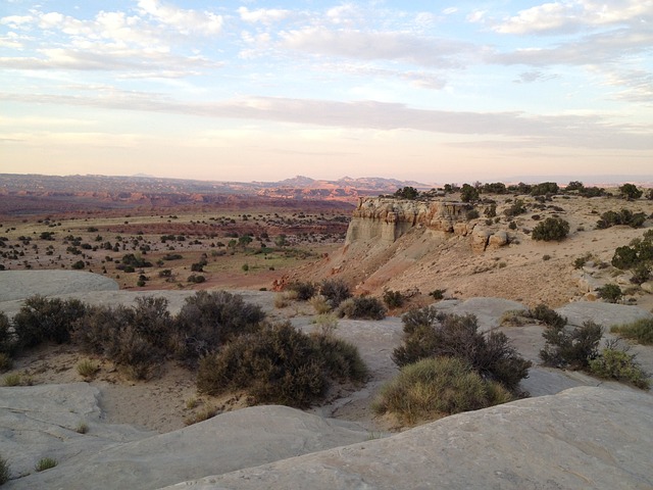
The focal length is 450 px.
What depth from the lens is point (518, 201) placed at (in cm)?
2925

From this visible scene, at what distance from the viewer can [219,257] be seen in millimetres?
39812

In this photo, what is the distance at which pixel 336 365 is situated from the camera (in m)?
8.31

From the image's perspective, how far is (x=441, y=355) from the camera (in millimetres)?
7984

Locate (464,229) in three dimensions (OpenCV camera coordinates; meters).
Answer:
(8.18, -0.94, 26.73)

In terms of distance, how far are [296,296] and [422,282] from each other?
10294 millimetres

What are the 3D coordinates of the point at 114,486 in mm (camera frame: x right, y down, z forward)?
(-1957, 2230, 4176)

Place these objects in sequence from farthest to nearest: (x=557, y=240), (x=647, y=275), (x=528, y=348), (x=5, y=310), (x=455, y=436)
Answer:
1. (x=557, y=240)
2. (x=647, y=275)
3. (x=5, y=310)
4. (x=528, y=348)
5. (x=455, y=436)

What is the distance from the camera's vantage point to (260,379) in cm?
736

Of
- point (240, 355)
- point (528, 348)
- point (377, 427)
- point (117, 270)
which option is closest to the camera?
point (377, 427)

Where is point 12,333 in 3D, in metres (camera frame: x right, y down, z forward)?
(-6.99, 1.97, 10.06)

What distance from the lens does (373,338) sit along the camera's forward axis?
35.6ft

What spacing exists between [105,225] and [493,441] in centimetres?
6715

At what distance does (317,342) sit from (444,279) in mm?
15746

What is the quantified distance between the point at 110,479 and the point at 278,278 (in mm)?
26235

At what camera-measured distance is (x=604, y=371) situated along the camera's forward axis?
901 centimetres

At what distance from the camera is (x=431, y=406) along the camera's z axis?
19.9ft

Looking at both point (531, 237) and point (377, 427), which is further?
point (531, 237)

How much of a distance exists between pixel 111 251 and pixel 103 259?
4.94m

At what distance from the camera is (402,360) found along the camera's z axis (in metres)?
8.51

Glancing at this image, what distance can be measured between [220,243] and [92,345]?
40278mm

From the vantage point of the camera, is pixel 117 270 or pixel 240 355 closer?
pixel 240 355

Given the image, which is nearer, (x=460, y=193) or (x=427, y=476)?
(x=427, y=476)
